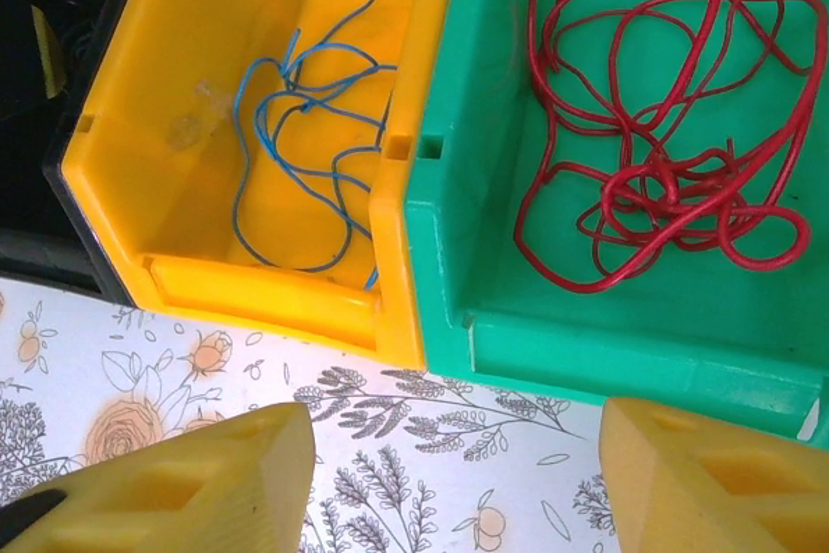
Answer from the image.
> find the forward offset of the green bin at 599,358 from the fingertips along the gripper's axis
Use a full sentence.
Along the gripper's pointing direction, the green bin at 599,358 lies ahead of the fingertips by 49 millimeters.
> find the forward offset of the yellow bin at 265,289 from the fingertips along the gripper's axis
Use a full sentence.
Along the gripper's pointing direction, the yellow bin at 265,289 lies ahead of the fingertips by 88 millimeters.
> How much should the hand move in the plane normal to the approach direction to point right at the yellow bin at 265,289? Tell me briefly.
Go 63 millimeters left and 28 millimeters down.
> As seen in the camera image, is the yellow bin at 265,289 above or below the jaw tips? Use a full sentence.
The yellow bin at 265,289 appears above the jaw tips in the camera image.
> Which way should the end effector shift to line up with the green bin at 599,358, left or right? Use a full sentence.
Relative to the end effector, the green bin at 599,358 falls on the right.
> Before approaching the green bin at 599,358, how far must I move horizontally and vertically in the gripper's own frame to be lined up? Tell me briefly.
Go 40 millimeters right and 26 millimeters down.
